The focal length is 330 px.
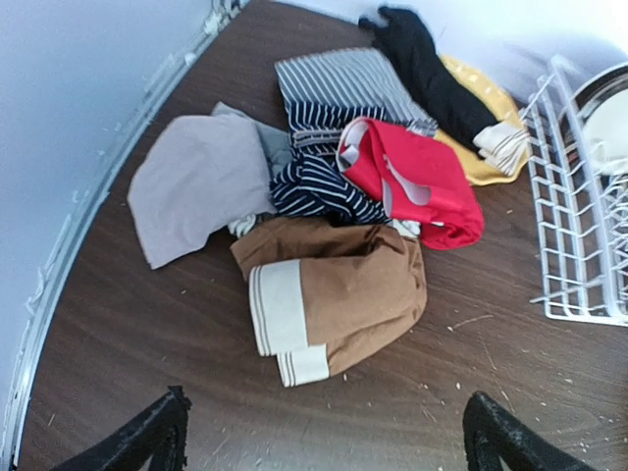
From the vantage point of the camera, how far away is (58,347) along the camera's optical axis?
0.213 meters

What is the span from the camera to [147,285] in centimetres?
24.6

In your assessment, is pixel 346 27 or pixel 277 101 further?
pixel 346 27

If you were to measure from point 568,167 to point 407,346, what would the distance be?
1.052ft

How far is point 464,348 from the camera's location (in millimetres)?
278

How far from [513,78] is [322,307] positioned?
43.2 centimetres

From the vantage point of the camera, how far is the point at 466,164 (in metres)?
0.327

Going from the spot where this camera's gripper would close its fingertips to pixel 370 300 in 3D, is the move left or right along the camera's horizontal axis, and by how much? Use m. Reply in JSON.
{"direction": "right", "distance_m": 0.032}

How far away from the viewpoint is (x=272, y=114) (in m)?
0.314

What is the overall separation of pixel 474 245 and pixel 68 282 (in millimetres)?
390

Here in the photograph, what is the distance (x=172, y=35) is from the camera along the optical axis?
1.029ft

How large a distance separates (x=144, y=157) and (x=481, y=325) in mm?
362

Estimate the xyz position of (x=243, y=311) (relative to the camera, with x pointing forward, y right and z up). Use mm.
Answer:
(255, -63, -53)

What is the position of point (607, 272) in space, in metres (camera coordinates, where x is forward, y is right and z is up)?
(0.197, 0.230, -0.022)

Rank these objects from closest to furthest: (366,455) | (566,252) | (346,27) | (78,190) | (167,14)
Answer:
1. (366,455)
2. (78,190)
3. (167,14)
4. (566,252)
5. (346,27)

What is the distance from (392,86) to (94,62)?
0.288 m

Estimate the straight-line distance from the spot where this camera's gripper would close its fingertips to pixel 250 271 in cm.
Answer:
14.7

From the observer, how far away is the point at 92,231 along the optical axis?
0.249 metres

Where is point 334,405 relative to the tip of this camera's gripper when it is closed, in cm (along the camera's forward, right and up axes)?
(15.1, 0.8, -7.7)

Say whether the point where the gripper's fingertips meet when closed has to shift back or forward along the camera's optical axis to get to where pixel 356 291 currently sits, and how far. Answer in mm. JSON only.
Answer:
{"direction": "forward", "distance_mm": 123}

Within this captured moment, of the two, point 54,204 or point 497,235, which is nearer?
point 54,204

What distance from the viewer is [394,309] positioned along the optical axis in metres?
0.253

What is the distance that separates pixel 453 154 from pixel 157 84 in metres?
0.327

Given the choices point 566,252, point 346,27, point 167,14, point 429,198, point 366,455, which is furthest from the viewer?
point 346,27

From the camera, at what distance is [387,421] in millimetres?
247

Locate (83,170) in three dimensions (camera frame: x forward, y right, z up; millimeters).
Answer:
(260, -235, 73)

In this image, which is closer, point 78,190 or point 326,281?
point 326,281
